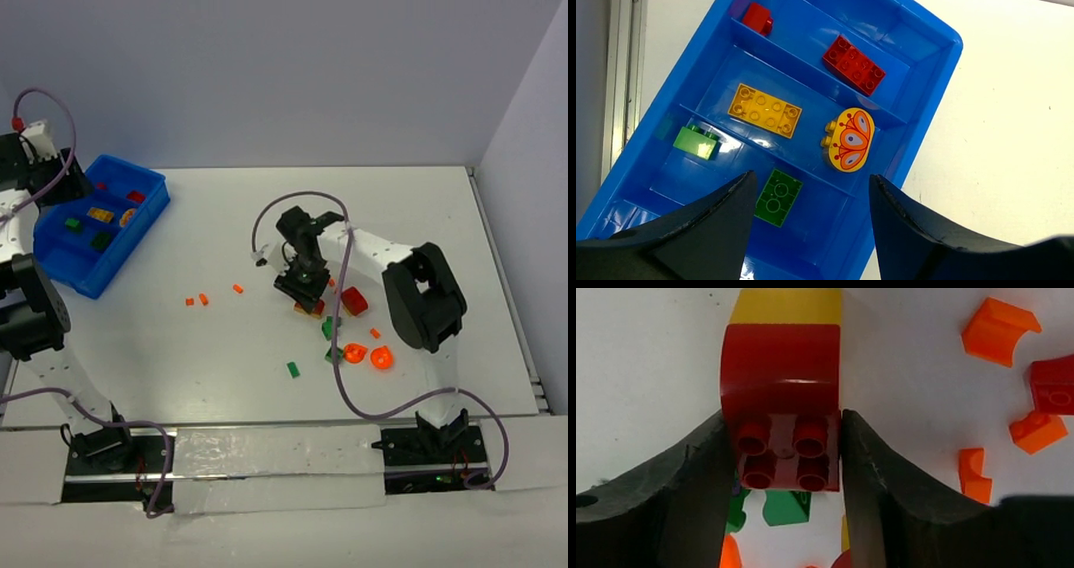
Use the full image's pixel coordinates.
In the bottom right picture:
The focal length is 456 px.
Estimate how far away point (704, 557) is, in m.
0.10
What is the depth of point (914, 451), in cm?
18.3
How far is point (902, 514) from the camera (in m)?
0.06
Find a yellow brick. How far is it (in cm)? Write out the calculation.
Location: (787, 306)
Opposite edges: (735, 304), (842, 306)
Size in pixels = √((842 − 735)² + (306 − 304)²) = 107 px
Actual size ≈ 3.1 cm
Distance from the camera = focal length × actual size ÷ size in pixels = 456 × 3.1 ÷ 107 = 13.2 cm
